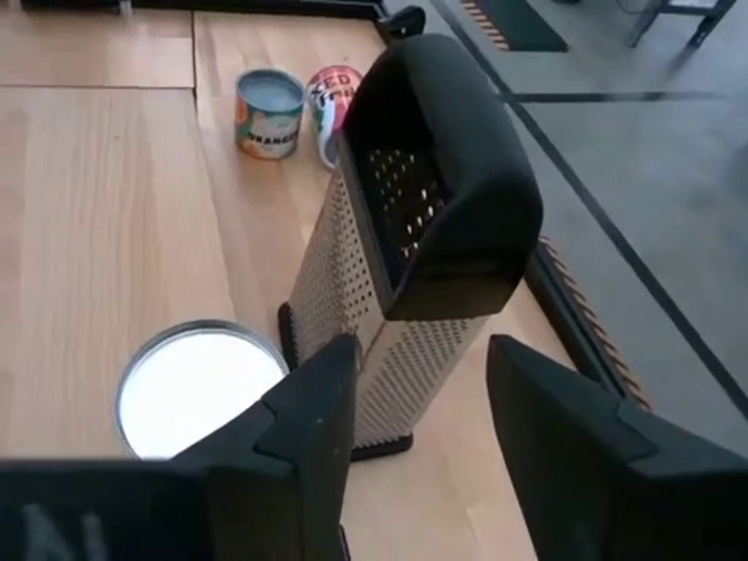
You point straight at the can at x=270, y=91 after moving 10.5 cm left and 5.6 cm up.
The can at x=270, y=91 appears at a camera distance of 45.9 cm.
